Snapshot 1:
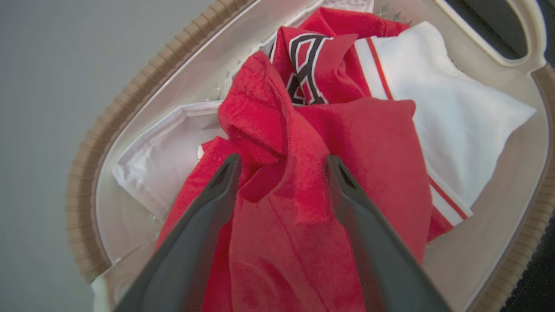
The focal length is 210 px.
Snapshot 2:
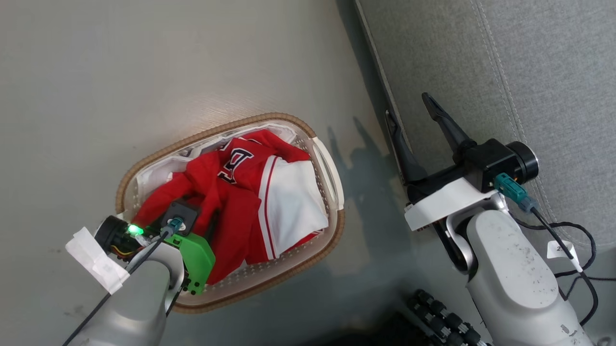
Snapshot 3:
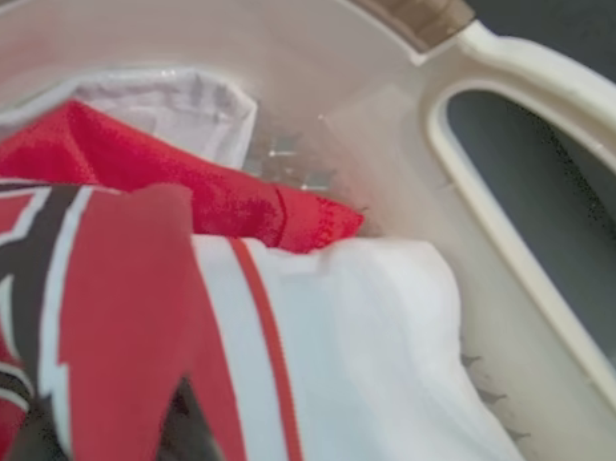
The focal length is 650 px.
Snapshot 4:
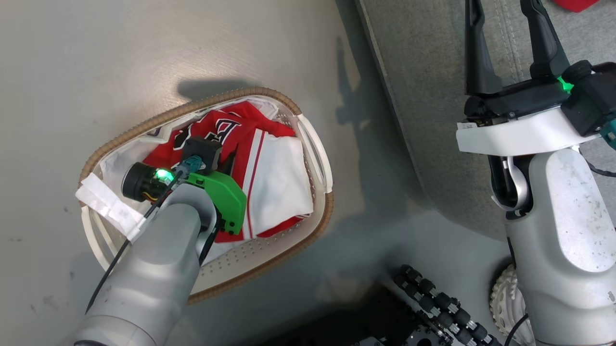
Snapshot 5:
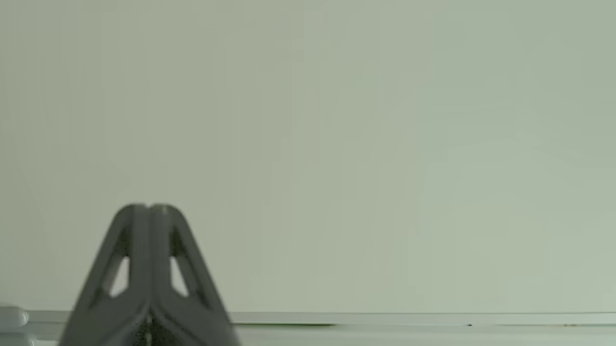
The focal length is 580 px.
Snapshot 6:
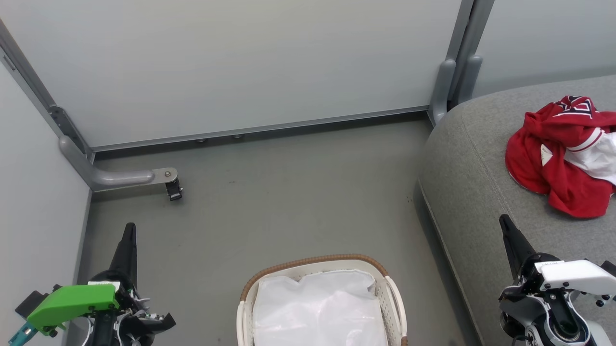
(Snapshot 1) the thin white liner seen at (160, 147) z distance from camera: 140 millimeters.
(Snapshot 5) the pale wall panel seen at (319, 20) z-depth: 594 millimeters.
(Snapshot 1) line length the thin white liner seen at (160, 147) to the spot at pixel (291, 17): 142 millimeters.
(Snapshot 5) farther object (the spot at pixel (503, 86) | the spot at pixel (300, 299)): The spot at pixel (300, 299).
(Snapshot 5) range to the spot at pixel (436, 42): 622 millimeters.
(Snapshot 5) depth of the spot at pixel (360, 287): 831 millimeters.
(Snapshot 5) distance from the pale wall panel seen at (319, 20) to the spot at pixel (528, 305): 514 millimeters.
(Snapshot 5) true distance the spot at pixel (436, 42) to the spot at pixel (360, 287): 354 millimeters.
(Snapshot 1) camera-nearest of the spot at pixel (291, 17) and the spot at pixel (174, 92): The spot at pixel (174, 92).
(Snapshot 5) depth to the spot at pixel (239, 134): 659 millimeters.
